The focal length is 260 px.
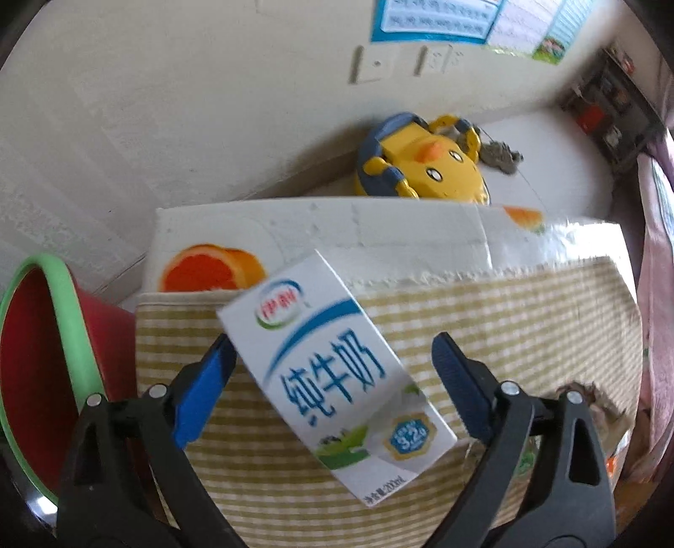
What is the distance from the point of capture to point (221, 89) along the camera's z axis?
293mm

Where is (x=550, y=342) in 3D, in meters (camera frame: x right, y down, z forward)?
(0.163, 0.059, 0.140)

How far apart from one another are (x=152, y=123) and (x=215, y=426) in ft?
1.269

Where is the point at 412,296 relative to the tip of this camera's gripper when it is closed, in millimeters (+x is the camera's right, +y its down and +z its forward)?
(44, -17, 14)

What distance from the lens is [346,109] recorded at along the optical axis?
1.577 feet

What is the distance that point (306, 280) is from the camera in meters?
0.105

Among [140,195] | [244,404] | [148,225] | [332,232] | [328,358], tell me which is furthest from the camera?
[148,225]

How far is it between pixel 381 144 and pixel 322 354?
510 mm

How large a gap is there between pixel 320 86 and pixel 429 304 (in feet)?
1.413

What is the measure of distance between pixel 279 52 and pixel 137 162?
27.8cm

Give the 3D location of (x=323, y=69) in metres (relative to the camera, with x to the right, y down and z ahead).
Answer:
(-0.021, -0.336, 0.354)

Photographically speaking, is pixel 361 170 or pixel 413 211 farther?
pixel 361 170

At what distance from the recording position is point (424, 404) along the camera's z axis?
0.092 meters

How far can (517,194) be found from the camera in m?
0.744

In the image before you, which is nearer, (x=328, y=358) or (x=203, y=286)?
(x=328, y=358)

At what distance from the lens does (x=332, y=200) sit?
161mm

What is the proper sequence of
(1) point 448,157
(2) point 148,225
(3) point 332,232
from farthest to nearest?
(1) point 448,157
(2) point 148,225
(3) point 332,232

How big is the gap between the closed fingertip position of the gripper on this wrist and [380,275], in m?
0.042

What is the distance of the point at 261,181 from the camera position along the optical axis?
54.7cm

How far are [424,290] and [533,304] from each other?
94mm

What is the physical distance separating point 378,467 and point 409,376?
44 mm

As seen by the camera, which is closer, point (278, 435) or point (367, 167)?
point (278, 435)

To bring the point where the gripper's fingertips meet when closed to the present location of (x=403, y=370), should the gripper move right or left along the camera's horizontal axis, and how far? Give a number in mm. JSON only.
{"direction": "right", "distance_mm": 28}

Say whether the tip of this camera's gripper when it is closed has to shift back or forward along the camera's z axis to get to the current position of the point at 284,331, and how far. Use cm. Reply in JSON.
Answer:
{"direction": "back", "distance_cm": 3.3}

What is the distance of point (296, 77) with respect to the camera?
1.132 ft

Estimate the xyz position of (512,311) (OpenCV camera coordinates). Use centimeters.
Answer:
(12.1, 3.2, 14.5)

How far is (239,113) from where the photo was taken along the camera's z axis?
35.4 cm
